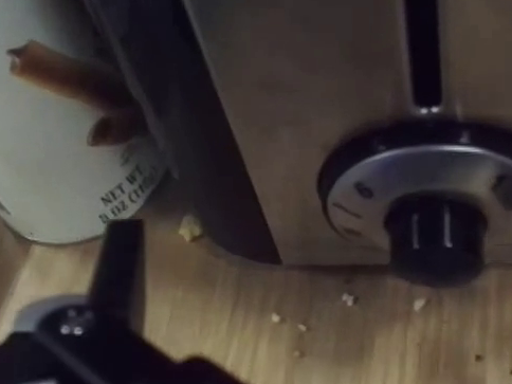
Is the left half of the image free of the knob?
Yes
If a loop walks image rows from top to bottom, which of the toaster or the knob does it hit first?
The toaster
